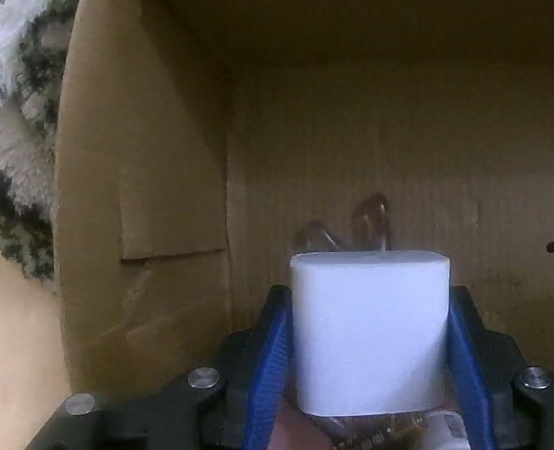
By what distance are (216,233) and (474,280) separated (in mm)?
105

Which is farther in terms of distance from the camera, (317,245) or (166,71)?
(317,245)

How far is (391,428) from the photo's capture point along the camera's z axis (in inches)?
6.14

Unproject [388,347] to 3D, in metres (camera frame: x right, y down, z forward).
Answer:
(0.026, 0.030, 0.099)

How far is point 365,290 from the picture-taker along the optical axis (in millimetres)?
100

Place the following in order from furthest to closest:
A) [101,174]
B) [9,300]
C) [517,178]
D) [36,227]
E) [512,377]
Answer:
[9,300]
[36,227]
[517,178]
[101,174]
[512,377]

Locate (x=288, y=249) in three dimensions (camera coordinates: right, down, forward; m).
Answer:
(0.005, 0.010, 0.174)

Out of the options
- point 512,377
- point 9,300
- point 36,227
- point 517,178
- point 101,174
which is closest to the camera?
point 512,377

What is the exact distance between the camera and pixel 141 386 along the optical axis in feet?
0.359

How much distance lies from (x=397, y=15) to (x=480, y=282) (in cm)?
10.7

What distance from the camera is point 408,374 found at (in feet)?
0.324

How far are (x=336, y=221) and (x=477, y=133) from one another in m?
0.068

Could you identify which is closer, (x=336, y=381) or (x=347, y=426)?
(x=336, y=381)

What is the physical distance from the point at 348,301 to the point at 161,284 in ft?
0.190

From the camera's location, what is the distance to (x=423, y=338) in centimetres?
9.9

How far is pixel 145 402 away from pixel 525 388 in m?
0.075

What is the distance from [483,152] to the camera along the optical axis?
0.512ft

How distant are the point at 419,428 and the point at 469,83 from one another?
14.1cm

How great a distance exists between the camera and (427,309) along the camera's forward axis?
0.326 feet

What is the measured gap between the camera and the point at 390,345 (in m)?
0.099

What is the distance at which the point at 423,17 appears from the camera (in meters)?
0.121

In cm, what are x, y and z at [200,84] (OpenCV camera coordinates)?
(-3.0, -5.0, 15.0)

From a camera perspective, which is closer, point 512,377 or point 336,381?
point 512,377
